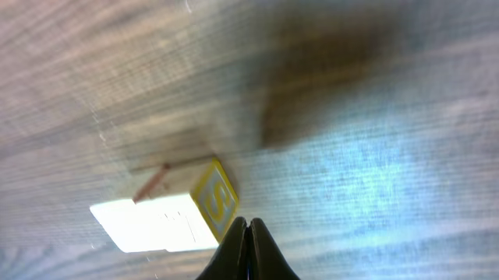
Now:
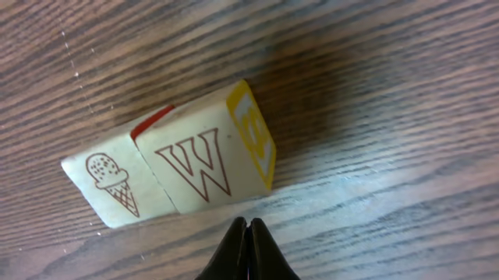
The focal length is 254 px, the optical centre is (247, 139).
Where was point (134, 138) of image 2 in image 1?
[135, 203]
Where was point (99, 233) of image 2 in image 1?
hidden
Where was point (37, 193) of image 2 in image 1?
[75, 208]
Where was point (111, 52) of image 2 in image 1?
[125, 126]
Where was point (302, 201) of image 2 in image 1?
hidden
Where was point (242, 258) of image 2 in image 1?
on the gripper
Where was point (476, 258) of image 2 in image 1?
out of view
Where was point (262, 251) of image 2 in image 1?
on the gripper
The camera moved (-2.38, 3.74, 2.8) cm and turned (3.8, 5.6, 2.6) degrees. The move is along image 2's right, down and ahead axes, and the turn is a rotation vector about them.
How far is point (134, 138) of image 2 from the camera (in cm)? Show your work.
Match in image 1: (135, 203)
Lens distortion: small
Corrected for the turn = (135, 203) rotated by (-3.8, -5.6, -2.6) degrees = (105, 231)
Shift in y = 231 - 138 = 93 px
Pixels from centre = 231 - 139 = 92 px
Depth = (focal length * move down - pixels from centre * move ahead) / shift = (254 * 3.74 - 92 * 2.8) / 93 = (949.96 - 257.6) / 93 = 692.36 / 93 = 7.4 cm
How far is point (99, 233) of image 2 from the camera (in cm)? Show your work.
Match in image 1: hidden, so can't triangulate
Depth: about 13.6 cm
